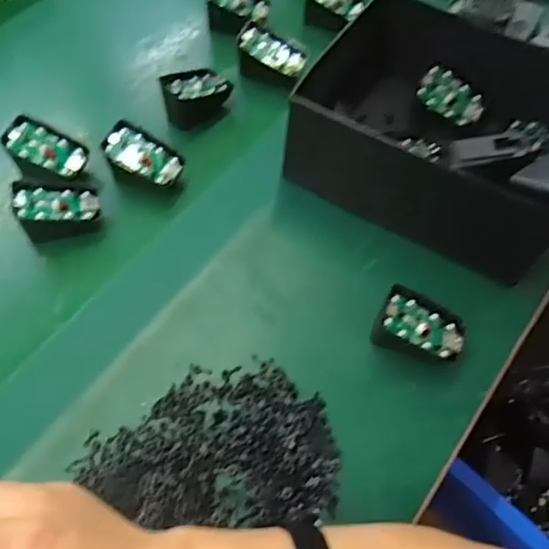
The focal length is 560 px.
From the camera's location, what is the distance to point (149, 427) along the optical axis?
0.396m

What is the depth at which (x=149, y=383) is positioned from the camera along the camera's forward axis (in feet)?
1.375

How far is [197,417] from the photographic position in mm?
404

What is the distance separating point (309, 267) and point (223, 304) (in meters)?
0.085

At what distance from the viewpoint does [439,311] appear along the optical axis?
447 millimetres

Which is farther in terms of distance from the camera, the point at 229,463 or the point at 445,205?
the point at 445,205

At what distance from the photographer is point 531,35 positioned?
1.933 ft

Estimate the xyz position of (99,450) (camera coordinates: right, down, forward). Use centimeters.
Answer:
(-12.4, 12.5, 38.3)

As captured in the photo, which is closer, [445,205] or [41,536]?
[41,536]

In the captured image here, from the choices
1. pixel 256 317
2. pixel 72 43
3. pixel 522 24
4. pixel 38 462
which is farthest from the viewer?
pixel 72 43

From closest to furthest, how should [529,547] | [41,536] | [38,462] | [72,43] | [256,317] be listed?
[41,536] < [38,462] < [256,317] < [529,547] < [72,43]

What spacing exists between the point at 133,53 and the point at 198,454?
650 millimetres

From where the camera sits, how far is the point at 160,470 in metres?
0.378

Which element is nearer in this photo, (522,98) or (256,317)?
(256,317)

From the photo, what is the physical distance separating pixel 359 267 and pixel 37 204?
0.901 ft

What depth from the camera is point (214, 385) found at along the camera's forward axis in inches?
16.49

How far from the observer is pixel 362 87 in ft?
1.809

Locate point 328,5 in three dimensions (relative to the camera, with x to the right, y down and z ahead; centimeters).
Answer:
(5.6, -27.9, 64.5)

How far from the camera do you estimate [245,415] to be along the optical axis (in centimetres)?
40.4

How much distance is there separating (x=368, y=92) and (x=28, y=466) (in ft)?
1.448

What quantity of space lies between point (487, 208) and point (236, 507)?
315mm

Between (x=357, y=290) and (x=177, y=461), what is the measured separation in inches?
8.32

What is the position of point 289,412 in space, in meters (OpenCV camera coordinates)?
(0.011, 0.103, 0.408)
